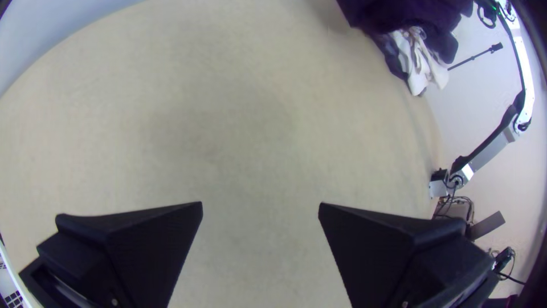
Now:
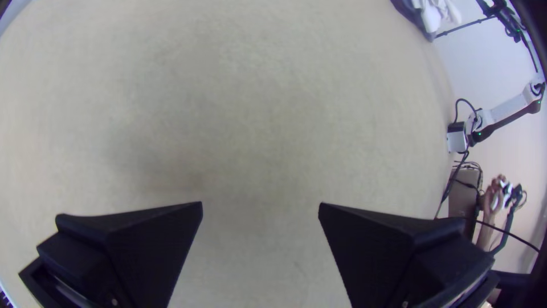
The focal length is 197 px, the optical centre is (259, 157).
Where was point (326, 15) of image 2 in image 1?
[328, 105]
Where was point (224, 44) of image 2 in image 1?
[253, 146]
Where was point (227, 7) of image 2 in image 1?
[254, 110]
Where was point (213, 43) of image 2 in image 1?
[246, 145]
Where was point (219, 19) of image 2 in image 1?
[249, 122]
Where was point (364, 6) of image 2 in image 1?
[361, 82]
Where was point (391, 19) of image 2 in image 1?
[384, 87]
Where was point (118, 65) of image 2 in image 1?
[177, 157]
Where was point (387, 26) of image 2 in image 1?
[379, 98]
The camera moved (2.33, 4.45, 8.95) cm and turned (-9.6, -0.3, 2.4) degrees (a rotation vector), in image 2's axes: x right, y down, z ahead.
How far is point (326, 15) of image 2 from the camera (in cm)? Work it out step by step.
Match in image 1: (328, 105)
Lens distortion: too large to triangulate
Depth ≈ 19.5 cm
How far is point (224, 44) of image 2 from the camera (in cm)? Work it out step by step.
Match in image 1: (253, 146)
Lens distortion: too large to triangulate
Depth ≈ 14.9 cm
